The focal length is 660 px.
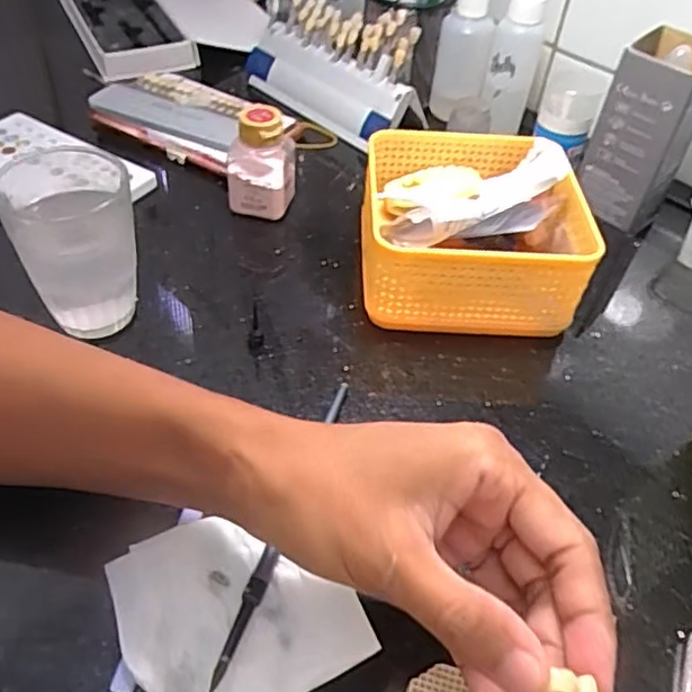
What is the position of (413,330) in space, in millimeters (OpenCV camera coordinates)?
(41, -10, 406)

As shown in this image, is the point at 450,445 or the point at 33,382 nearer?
the point at 450,445

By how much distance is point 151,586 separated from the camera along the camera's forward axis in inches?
10.99

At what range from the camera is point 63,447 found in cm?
26.0

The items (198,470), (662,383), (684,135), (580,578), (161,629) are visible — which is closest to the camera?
(580,578)

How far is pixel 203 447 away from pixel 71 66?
3.704 feet

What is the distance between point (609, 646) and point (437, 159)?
34.4cm

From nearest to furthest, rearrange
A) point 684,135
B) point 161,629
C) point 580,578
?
point 580,578 < point 161,629 < point 684,135

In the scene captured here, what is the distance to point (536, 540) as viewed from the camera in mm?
218

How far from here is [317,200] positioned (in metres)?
0.671

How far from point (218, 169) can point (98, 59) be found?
0.202 m

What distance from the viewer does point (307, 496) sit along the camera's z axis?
8.51 inches

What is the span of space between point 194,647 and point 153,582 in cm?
3.2

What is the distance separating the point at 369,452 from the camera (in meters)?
0.226

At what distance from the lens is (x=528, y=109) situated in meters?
0.606

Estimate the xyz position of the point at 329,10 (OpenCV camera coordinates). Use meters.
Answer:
(-0.015, -0.287, 0.559)

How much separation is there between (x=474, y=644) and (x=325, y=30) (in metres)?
0.537

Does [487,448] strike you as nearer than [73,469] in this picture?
Yes

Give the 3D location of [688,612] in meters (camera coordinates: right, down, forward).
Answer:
(0.152, 0.118, 0.298)

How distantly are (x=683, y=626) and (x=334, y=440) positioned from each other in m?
0.187

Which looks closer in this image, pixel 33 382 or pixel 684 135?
pixel 33 382

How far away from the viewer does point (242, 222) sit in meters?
0.478

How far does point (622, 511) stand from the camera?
33.3 cm
